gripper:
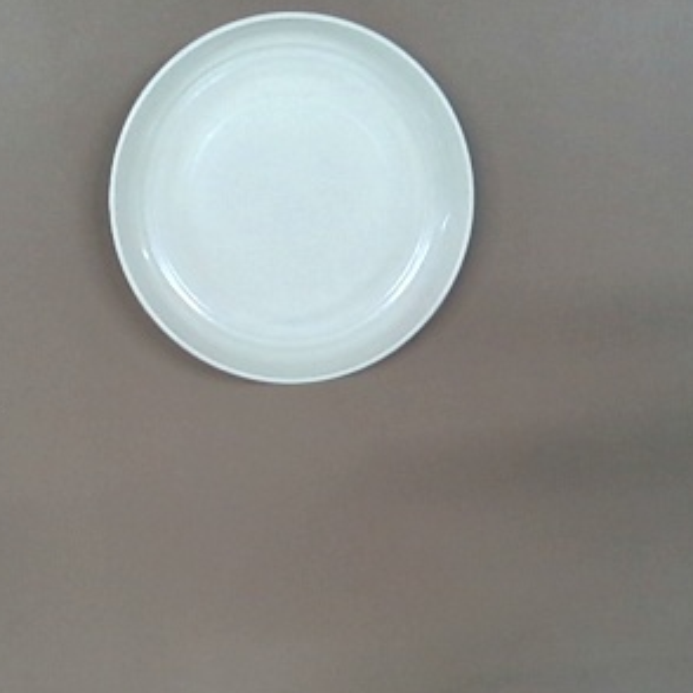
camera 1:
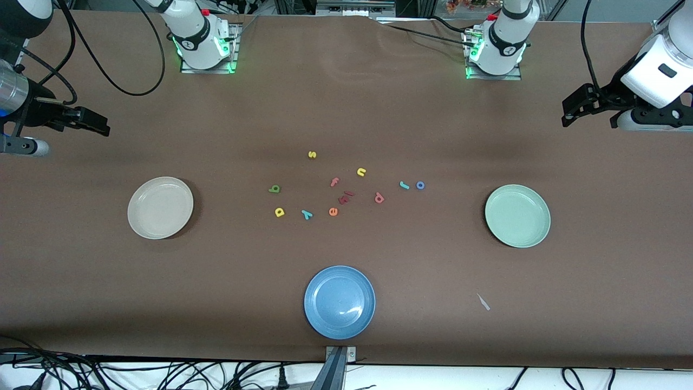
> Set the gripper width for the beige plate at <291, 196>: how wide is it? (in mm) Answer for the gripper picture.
199 millimeters
